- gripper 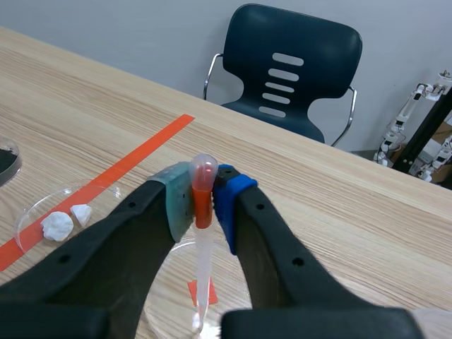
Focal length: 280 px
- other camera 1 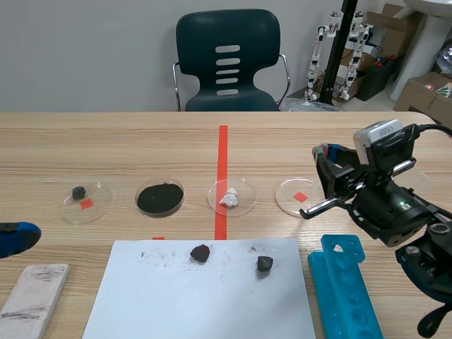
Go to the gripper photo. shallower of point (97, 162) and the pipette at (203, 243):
The pipette at (203, 243).
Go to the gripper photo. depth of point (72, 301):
5.7 cm.
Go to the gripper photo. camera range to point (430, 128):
135.8 cm.
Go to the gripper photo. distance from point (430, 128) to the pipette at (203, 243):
161.5 cm.
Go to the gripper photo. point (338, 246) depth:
27.4 cm.
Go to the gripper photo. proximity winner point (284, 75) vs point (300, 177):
Point (300, 177).
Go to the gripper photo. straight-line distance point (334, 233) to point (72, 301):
27.3 cm.
